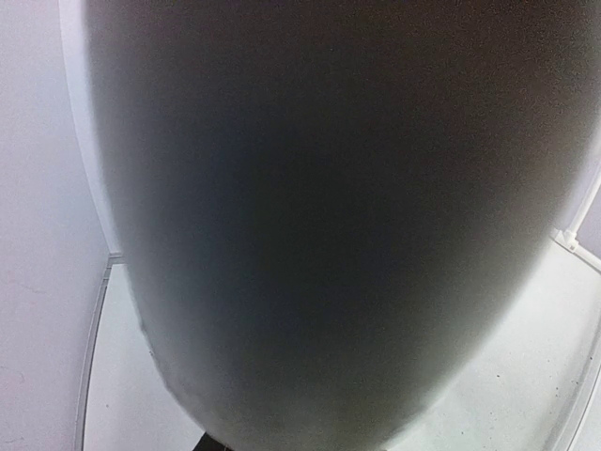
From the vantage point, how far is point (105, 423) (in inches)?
11.56

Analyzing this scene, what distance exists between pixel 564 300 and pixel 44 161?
897mm

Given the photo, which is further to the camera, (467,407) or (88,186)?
(88,186)

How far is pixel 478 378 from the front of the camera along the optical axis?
36.2cm

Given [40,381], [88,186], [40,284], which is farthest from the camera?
[88,186]

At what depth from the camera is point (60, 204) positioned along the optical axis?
0.353m

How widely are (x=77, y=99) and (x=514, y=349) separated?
0.781 meters

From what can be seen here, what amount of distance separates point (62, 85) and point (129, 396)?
428mm

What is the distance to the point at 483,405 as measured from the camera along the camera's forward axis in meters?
0.328

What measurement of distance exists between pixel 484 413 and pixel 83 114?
724 mm

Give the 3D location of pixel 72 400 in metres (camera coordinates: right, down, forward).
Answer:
(-0.275, 0.226, 0.290)

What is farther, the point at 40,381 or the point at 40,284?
the point at 40,284

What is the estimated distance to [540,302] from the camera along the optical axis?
0.465 meters

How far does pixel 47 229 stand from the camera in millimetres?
313

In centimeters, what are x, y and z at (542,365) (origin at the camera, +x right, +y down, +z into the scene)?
(39.7, 23.1, 36.4)

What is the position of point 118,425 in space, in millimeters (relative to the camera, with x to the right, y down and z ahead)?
(-213, 251, 296)

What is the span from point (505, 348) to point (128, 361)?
0.559 metres

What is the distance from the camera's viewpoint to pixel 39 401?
8.86 inches

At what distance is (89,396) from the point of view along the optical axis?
317 mm

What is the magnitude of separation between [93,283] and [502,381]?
641 millimetres

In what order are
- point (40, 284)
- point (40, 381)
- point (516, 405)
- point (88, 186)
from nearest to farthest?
point (40, 381)
point (40, 284)
point (516, 405)
point (88, 186)

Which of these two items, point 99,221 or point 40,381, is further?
point 99,221

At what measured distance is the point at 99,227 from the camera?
0.481m
